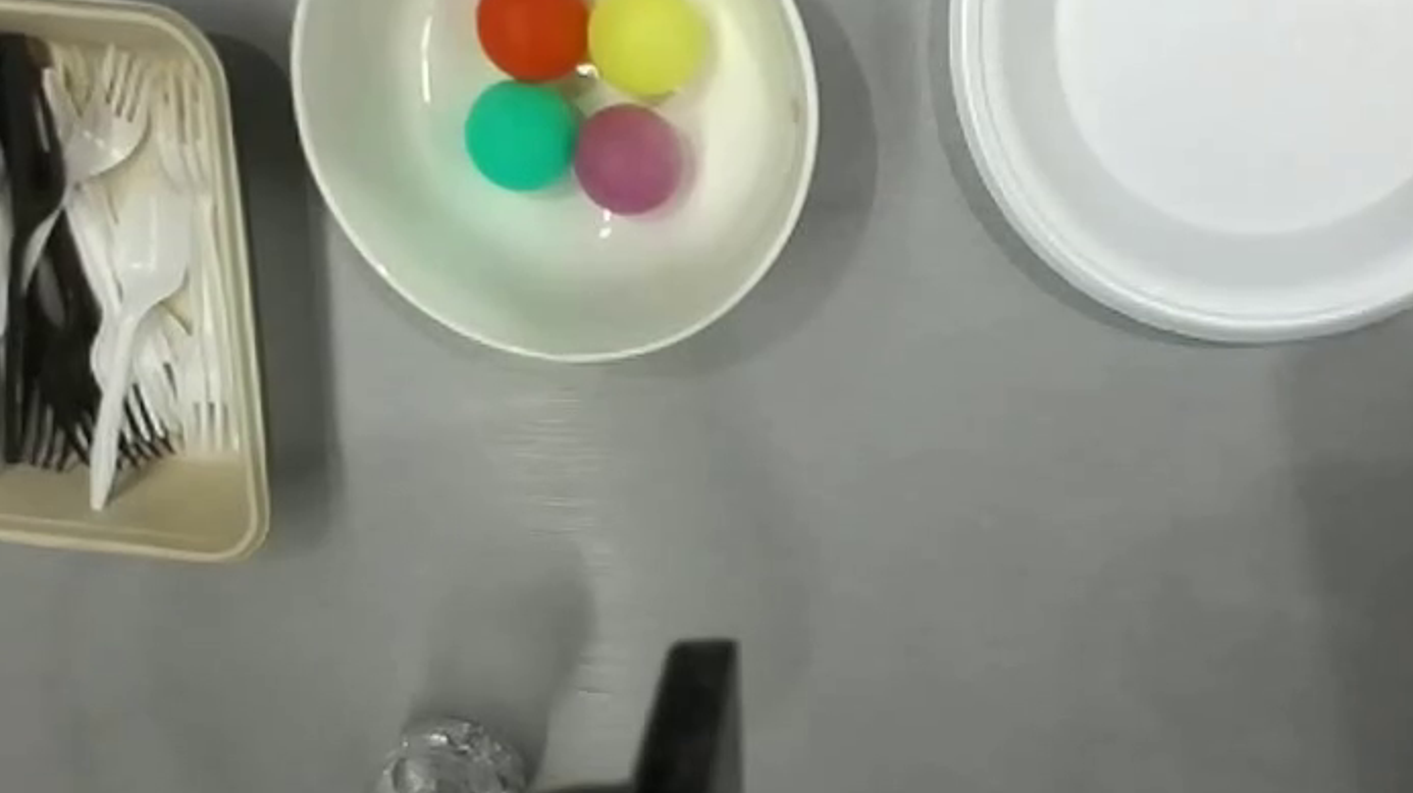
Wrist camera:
| the purple ball at 631,157 span across | 41 millimetres |
| width of the green ball at 522,137 | 38 millimetres |
| est. distance the yellow ball at 647,39 to the white bowl at 555,296 | 100 millimetres |
| the green ball at 522,137–the red ball at 535,23 distance | 39 millimetres |
